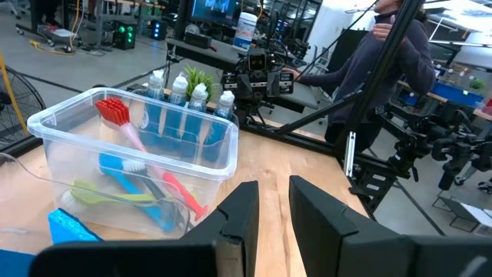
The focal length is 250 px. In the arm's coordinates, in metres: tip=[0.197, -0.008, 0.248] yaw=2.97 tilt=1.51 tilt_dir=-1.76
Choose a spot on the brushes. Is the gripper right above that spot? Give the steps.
Brushes: at (127, 181)
Where the gripper would land: below the picture
Offset right in the picture ≈ -0.125 m
Offset up in the picture ≈ 0.179 m
Picture right, in the arm's axes = (cos(yaw), sin(yaw)) = (cos(2.97), sin(2.97)) = (-0.985, 0.171)
Picture up, in the arm's axes = (-sin(yaw), cos(yaw)) = (-0.171, -0.985)
Move = offset right × picture right + offset up × picture up = -0.125 × (-0.985, 0.171) + 0.179 × (-0.171, -0.985) = (0.093, -0.198) m
New position = tip + move = (0.197, -0.008) + (0.093, -0.198) = (0.290, -0.206) m
Distance to move = √(0.093² + (-0.198)²) = 0.219 m
Lined up (within 0.02 m)? 0.219 ≥ 0.02, so no
